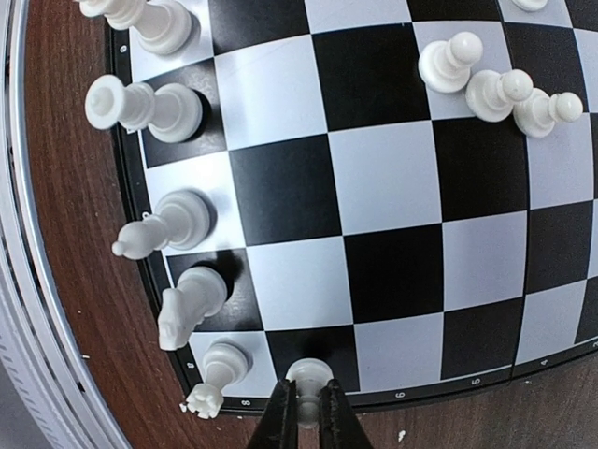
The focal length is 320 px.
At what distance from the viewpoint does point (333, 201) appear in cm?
9.5

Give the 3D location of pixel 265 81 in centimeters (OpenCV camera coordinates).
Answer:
(-1.2, -4.2, 9.0)

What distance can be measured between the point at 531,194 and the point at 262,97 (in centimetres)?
9.2

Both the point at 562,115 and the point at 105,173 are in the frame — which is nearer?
the point at 562,115

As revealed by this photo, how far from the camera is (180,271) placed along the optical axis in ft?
0.351

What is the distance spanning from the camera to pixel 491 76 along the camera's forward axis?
0.074m

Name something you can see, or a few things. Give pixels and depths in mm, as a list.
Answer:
- black-and-white board (383, 178): 92 mm

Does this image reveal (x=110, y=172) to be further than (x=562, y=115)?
Yes

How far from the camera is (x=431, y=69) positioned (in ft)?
0.254

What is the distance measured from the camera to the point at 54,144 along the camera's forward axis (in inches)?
4.82

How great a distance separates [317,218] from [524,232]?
0.071 meters

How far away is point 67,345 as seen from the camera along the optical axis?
149 millimetres

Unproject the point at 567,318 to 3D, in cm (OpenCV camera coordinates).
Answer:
(10.6, 3.9, 9.3)

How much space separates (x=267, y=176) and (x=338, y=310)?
0.162 feet

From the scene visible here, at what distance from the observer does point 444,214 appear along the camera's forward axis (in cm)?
9.2

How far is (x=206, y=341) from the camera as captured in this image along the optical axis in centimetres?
11.3

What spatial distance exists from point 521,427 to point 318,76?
0.203m

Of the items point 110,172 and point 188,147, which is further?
point 110,172
